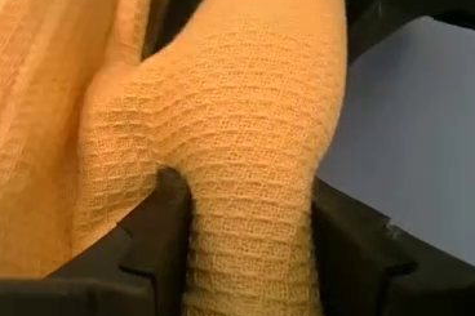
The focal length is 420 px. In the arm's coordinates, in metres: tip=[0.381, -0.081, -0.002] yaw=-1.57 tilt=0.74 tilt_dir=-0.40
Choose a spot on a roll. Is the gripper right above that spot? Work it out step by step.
Roll: at (235, 121)
Going straight down, the gripper lands at: (238, 199)
Error right in the picture ≈ -0.012 m
Error up in the picture ≈ 0.011 m
Picture right, in the arm's axes = (cos(yaw), sin(yaw)) = (cos(-1.57), sin(-1.57)) = (0.001, -1.000)
Picture up, in the arm's axes = (-sin(yaw), cos(yaw)) = (1.000, 0.001)
Move = error right · picture right + error up · picture up = -0.012 · (0.001, -1.000) + 0.011 · (1.000, 0.001) = (0.011, 0.012) m
Target = tip + move = (0.381, -0.081) + (0.011, 0.012) = (0.392, -0.069) m
Length of the move = √(0.011² + 0.012²) = 0.016 m
Lined up (within 0.02 m)? 0.016 < 0.02, so yes
